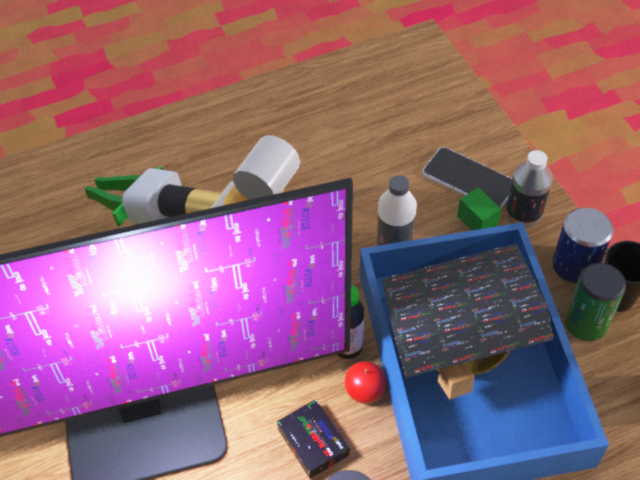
Query: I want to know how far the can at <594, 301> is from the camera. Give it in metres. Round it. Just the number.
Result: 1.4
Query: I'd like to know the distance between the block at <456, 380> and the bottle at <529, 190>. Give it in metres. Round it. Just the number.
Result: 0.4
Query: How far is the bottle at <529, 190> from where the picture was taken, in metres? Round it. Just the number.
Result: 1.5
Query: What's the range from the camera to the box at <313, 438>, in metres? Round it. Just the number.
Result: 1.4
